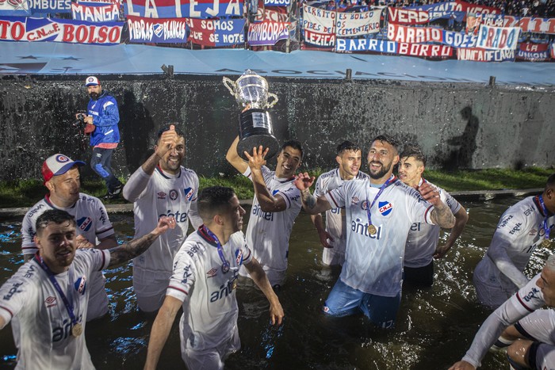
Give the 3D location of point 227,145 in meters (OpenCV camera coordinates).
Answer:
(-1.33, -1.05, 10.99)

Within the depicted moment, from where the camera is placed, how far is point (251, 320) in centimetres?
525

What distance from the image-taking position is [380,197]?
14.9 ft

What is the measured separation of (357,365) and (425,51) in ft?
48.2

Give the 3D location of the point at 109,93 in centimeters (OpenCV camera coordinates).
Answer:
(-411, -223, 1014)

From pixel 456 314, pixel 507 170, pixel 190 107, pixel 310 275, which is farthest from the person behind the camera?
pixel 507 170

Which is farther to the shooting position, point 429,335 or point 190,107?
point 190,107

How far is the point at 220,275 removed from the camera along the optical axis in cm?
350

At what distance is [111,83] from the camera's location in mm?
10164

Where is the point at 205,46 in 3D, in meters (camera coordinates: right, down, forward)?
(-2.43, -4.69, 14.05)

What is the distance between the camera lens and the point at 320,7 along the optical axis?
598 inches

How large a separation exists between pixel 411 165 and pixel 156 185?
11.0 feet

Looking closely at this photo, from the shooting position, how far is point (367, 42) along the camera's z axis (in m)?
15.6

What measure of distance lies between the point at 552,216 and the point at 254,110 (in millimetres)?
3650

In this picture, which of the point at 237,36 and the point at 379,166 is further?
the point at 237,36

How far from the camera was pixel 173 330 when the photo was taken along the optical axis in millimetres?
4922

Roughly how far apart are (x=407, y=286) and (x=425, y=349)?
4.35ft

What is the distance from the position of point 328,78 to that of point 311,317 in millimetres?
7970

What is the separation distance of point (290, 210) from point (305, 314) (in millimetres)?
1398

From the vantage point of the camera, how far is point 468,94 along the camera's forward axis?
42.0 feet

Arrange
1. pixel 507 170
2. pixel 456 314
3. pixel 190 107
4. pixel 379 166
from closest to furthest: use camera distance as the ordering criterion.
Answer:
pixel 379 166, pixel 456 314, pixel 190 107, pixel 507 170

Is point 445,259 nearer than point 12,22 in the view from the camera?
Yes

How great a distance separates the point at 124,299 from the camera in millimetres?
5617
